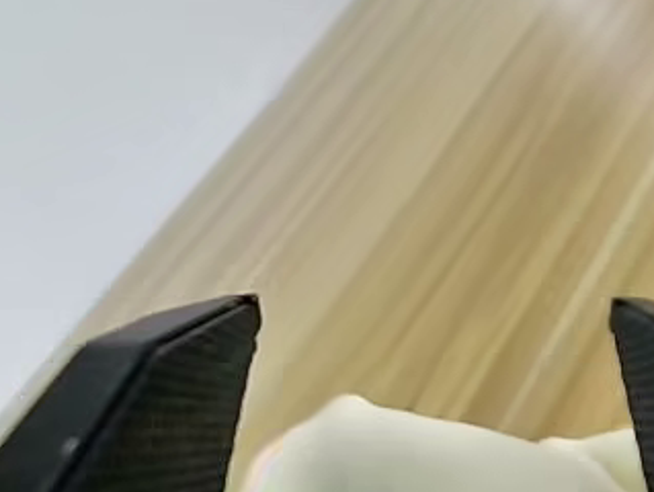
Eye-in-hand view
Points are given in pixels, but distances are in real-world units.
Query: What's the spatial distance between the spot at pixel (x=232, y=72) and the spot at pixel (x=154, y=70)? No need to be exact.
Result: 7 cm
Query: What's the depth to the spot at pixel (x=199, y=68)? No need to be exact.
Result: 62 cm
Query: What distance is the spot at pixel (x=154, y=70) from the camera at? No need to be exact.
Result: 60 cm
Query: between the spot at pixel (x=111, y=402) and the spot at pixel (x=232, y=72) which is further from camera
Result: the spot at pixel (x=232, y=72)
